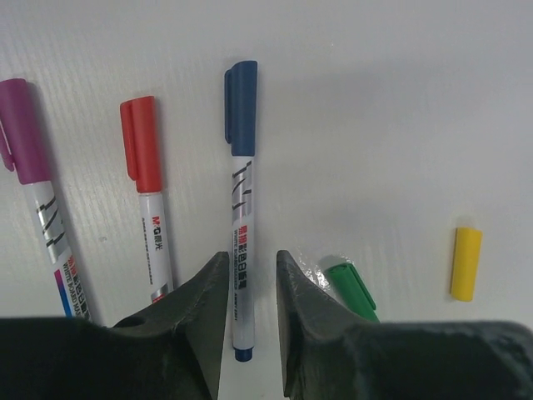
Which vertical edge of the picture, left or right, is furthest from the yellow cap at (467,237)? Left.
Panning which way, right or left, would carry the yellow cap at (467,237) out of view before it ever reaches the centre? Left.
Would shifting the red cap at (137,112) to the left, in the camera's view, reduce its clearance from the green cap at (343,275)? No.
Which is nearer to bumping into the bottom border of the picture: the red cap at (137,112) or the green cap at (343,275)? The green cap.
